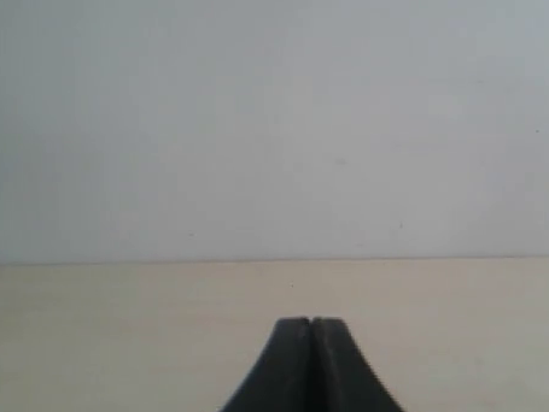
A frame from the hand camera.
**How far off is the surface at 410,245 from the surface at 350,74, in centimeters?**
23.4

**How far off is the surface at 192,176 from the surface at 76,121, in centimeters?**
13.4

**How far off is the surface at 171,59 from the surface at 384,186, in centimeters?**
28.2

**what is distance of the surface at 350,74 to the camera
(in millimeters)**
646

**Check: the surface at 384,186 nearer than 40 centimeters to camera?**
No.

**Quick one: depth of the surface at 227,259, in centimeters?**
73.0

